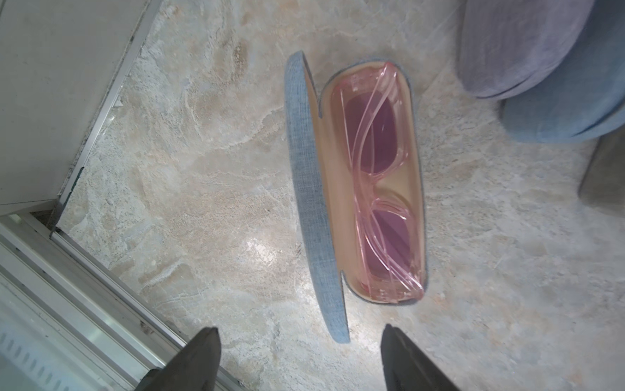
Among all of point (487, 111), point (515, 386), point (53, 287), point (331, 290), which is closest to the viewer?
point (331, 290)

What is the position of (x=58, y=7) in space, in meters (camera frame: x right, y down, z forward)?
(-0.171, -0.118, 0.154)

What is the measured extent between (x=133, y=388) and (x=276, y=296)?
0.593 ft

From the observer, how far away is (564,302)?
0.184 meters

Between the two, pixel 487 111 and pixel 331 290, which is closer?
pixel 331 290

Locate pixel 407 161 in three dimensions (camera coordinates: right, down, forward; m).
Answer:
(0.063, -0.021, 0.160)

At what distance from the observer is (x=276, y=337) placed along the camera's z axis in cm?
21.0

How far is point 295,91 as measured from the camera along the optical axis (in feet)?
0.376

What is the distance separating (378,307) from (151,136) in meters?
0.235

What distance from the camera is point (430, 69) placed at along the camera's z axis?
17.3cm

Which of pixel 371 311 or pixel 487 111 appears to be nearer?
pixel 487 111

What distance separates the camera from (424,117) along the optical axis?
17.7cm

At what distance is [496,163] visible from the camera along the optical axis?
0.580ft

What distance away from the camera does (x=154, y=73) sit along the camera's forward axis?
0.191 m

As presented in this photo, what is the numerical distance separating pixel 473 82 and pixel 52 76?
291 mm

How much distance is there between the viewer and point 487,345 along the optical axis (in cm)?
19.3

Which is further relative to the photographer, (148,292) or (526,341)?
(148,292)

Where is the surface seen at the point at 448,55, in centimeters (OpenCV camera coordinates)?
(9.4, -9.1, 17.0)

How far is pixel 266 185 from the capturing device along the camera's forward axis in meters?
0.193

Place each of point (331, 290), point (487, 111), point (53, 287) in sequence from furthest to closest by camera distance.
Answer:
point (53, 287), point (487, 111), point (331, 290)

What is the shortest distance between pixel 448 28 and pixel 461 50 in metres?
0.023

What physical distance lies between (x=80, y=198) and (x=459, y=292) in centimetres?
34.0

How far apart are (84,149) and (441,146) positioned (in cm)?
30.1
